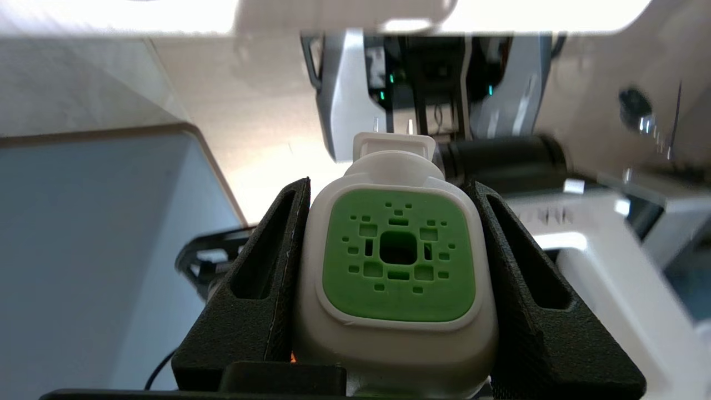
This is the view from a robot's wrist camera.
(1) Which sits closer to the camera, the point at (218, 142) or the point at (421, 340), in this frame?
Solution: point at (421, 340)
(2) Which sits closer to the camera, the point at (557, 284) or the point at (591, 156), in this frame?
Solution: point at (557, 284)
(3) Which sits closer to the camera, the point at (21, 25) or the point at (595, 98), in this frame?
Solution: point at (21, 25)
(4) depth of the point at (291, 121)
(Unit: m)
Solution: 1.35
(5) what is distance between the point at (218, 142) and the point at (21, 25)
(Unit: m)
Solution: 1.23
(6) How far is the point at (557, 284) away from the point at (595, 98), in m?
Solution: 1.58
